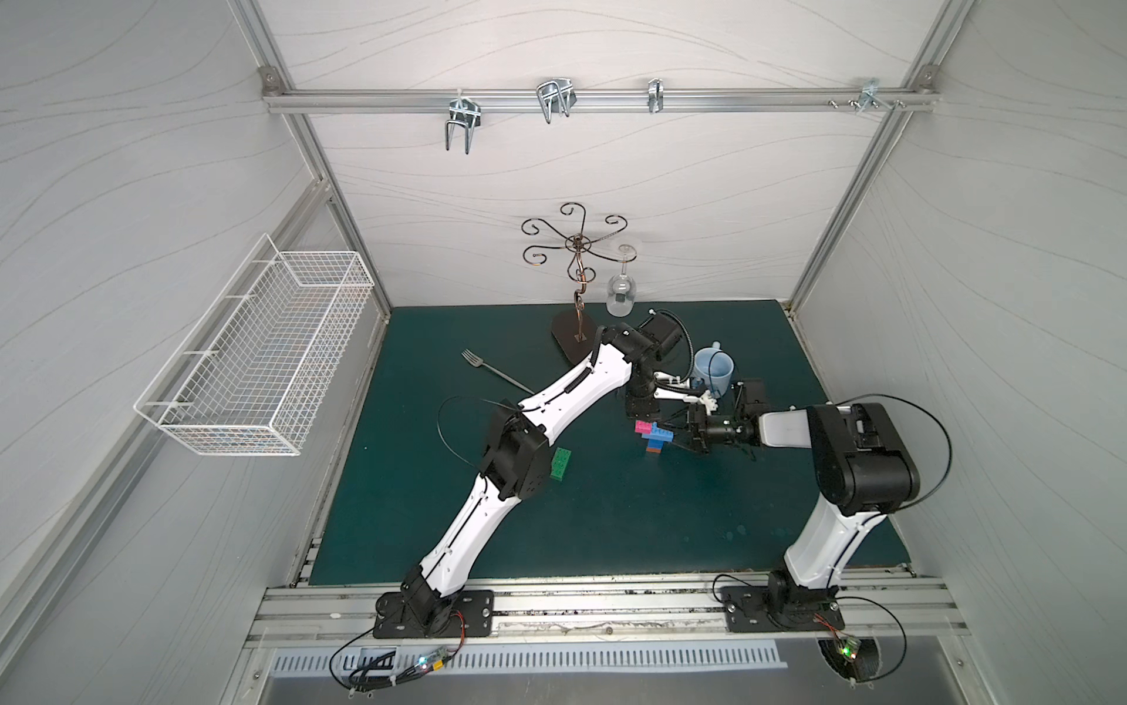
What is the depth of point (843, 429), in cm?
54.3
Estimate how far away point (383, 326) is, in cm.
123.9
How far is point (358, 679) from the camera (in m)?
0.689
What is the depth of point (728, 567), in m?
0.809
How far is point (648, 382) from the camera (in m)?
0.774
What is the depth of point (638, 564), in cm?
80.5
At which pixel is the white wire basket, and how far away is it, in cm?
(256, 368), 69.9 cm
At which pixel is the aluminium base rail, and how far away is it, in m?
(879, 603), 0.681 m
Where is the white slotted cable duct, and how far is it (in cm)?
(358, 660), 71.7 cm
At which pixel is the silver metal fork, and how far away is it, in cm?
(472, 358), 113.3 cm
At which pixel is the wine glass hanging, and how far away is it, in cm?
(621, 293), 100.1 cm
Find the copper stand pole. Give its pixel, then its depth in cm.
(578, 246), 91.6 cm
